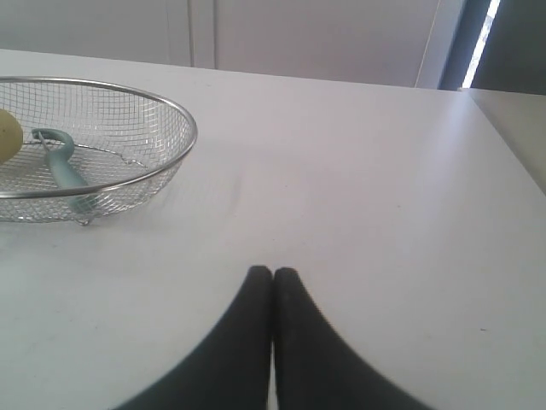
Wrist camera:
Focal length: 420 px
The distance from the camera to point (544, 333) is 31 cm.
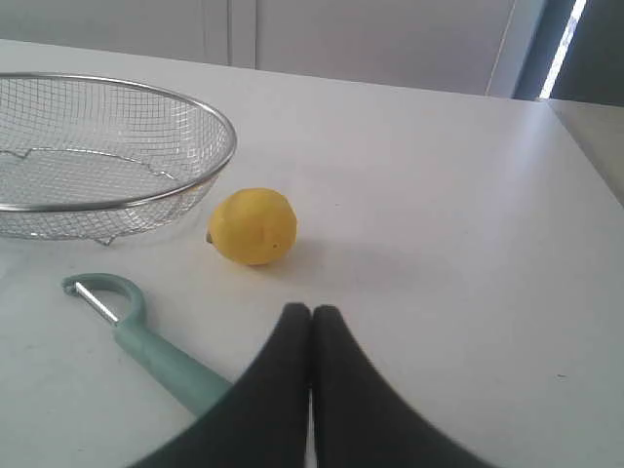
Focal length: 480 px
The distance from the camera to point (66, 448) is 25 cm.
